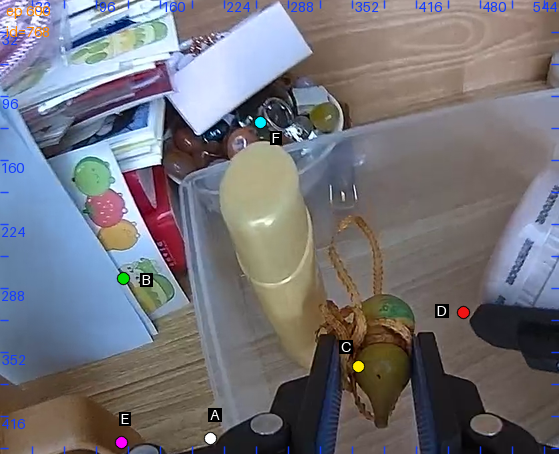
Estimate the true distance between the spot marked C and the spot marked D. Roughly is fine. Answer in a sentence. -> Taking depth into account, the spot marked C and the spot marked D are 0.11 metres apart.
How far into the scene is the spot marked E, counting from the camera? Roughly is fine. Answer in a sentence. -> The distance between the camera and the spot marked E comes out to 0.11 metres.
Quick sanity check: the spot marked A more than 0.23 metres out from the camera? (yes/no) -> No
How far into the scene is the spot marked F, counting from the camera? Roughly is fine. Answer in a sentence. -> The photo places the spot marked F at a depth of 0.21 metres.
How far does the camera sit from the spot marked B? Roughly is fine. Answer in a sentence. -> Along the camera's viewing axis, the spot marked B is 0.19 metres out.
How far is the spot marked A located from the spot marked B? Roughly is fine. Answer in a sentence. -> Going straight from the spot marked A to the spot marked B covers 0.09 metres.
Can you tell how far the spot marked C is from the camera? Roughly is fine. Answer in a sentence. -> From the look of it, the spot marked C is 0.11 metres from the camera.
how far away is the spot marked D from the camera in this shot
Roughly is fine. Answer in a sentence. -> From the look of it, the spot marked D is 0.19 metres from the camera.
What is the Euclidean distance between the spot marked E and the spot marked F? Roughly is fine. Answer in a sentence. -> The estimated distance from the spot marked F to the spot marked E is 0.16 metres.
